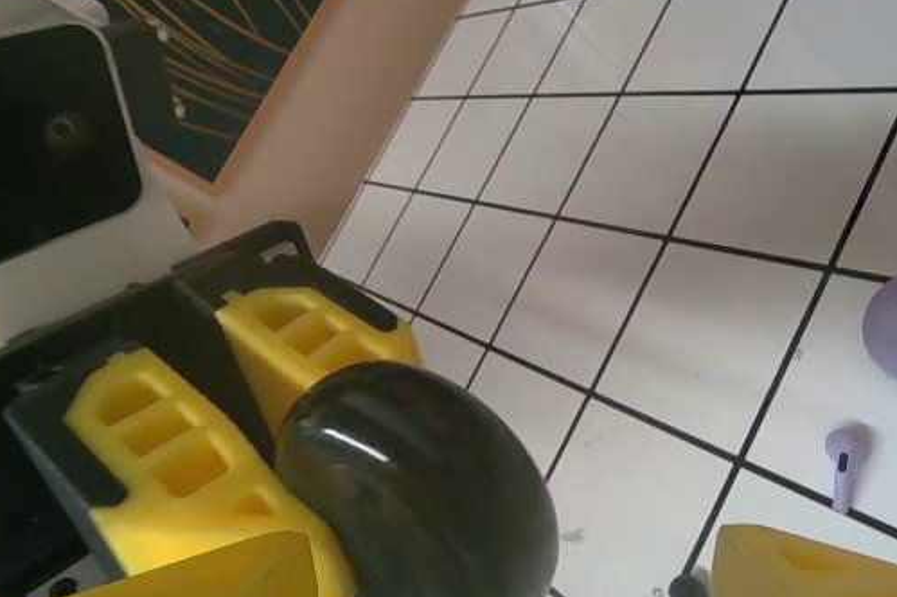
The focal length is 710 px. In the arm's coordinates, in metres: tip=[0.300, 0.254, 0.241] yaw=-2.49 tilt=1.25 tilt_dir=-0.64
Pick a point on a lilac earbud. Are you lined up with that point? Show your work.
Lilac earbud: pixel (847, 445)
Going straight down, the gripper lands: below the picture
Gap right in the picture ≈ -0.004 m
Gap up in the picture ≈ 0.104 m
Picture right, in the arm's axes = (cos(yaw), sin(yaw)) = (cos(-2.49), sin(-2.49)) = (-0.795, -0.606)
Picture up, in the arm's axes = (-sin(yaw), cos(yaw)) = (0.606, -0.795)
Move = gap right * picture right + gap up * picture up = -0.004 * (-0.795, -0.606) + 0.104 * (0.606, -0.795) = (0.066, -0.080) m
Goal = tip + move = (0.300, 0.254) + (0.066, -0.080) = (0.366, 0.174) m
Distance to move = sqrt(0.066^2 + (-0.080)^2) = 0.104 m
Lined up (within 0.02 m)? 0.104 >= 0.02, so no
